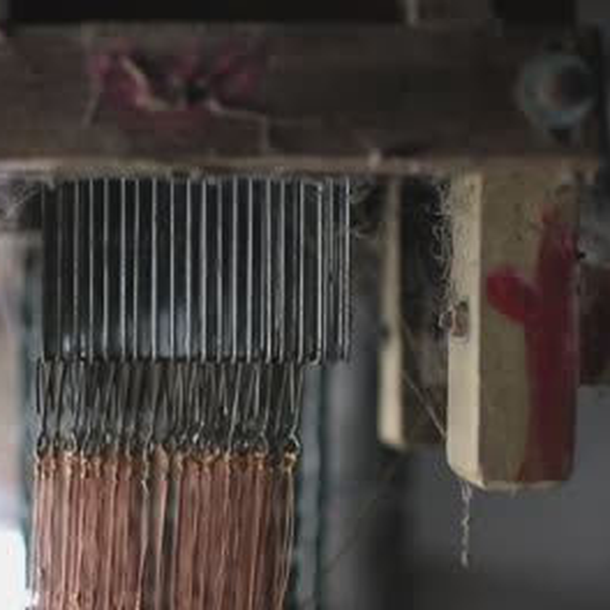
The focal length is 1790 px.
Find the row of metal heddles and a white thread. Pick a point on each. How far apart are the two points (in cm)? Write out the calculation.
Row of metal heddles: pixel (197, 269), depth ≈ 63.7 cm
White thread: pixel (465, 523), depth ≈ 62.8 cm
Offset across the image ≈ 13.0 cm
Depth offset = 63.7 - 62.8 = 0.9 cm
Straight-line distance = √(offset across the image² + depth offset²) = √(13.0² + 0.9²) = 13.0 cm
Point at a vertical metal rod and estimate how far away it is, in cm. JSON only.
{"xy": [280, 269], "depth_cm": 63.3}
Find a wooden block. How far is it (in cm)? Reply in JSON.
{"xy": [167, 100], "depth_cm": 53.8}
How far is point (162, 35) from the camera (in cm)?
54.0
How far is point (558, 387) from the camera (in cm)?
56.4
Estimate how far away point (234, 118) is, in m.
0.538
